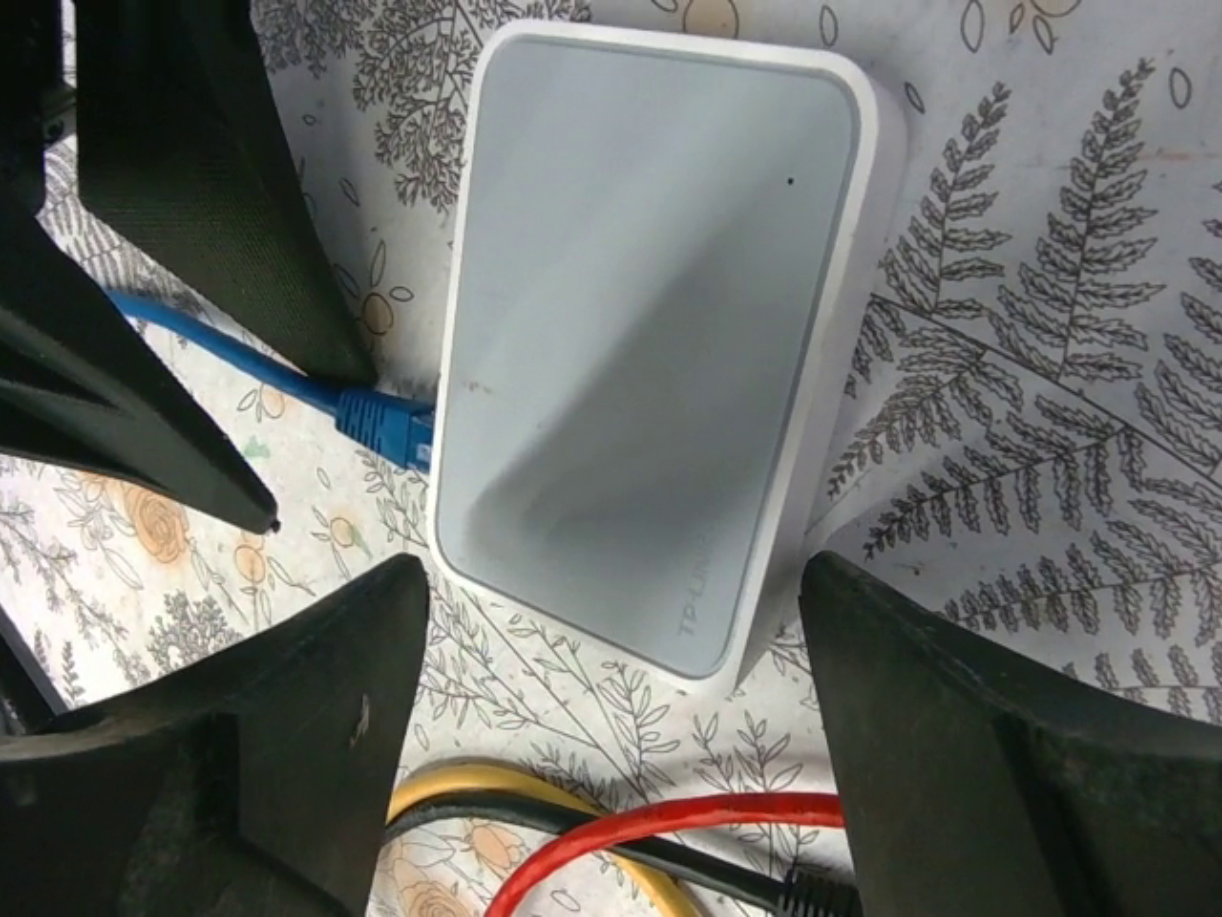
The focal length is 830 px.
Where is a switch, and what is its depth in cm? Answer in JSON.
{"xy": [661, 344], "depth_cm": 13.2}
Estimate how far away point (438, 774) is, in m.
0.209
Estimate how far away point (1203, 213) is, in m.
0.113
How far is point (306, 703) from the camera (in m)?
0.092
